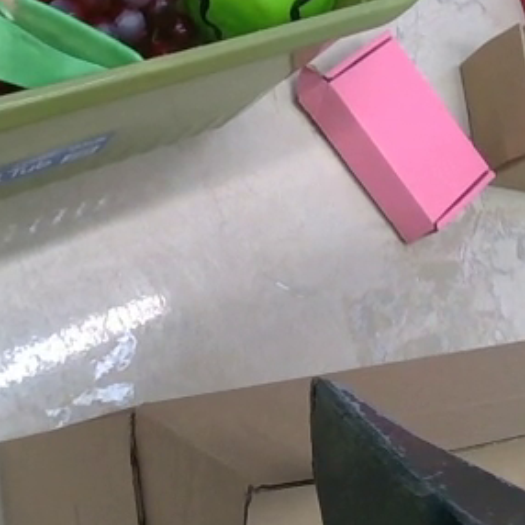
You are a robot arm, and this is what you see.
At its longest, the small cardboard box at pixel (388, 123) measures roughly 5 inches.
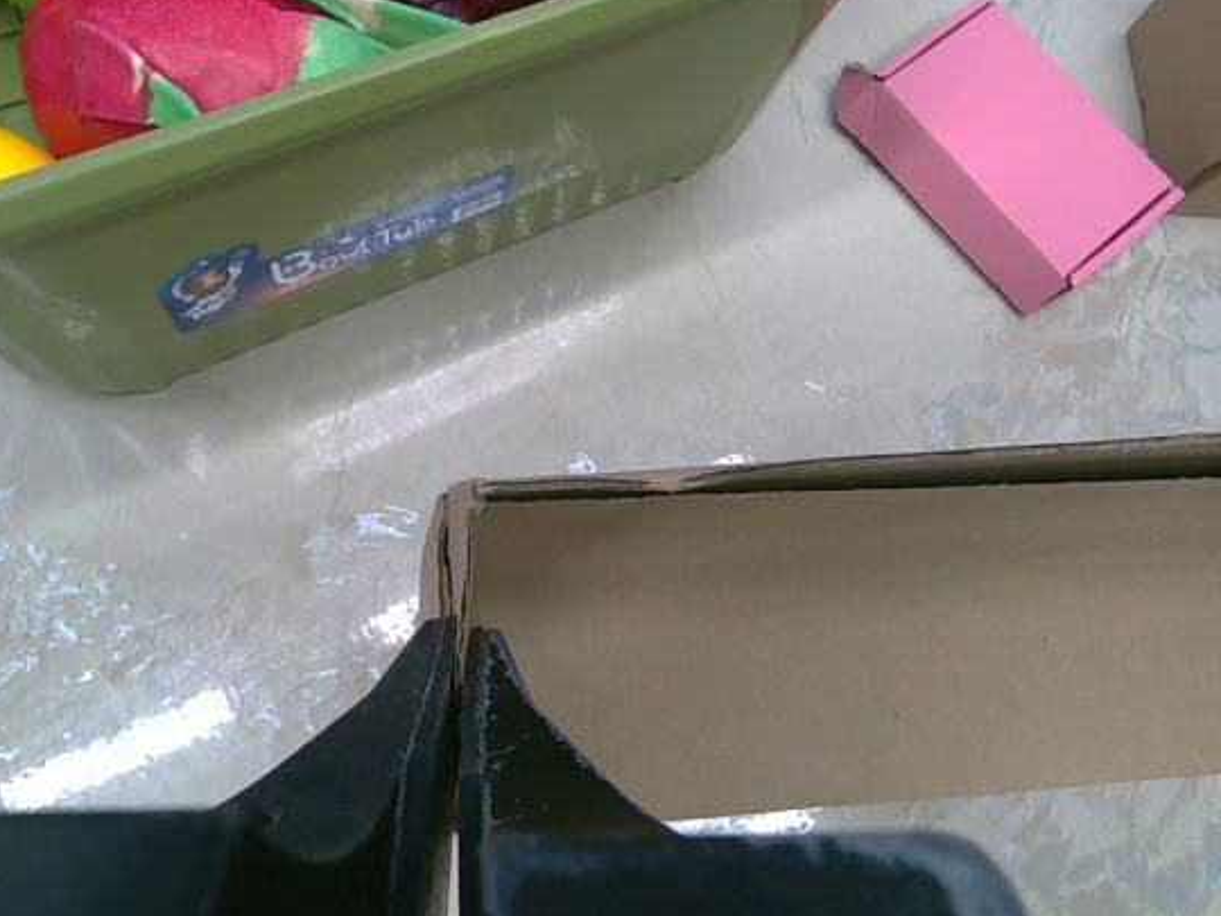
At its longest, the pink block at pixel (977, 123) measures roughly 5 inches.
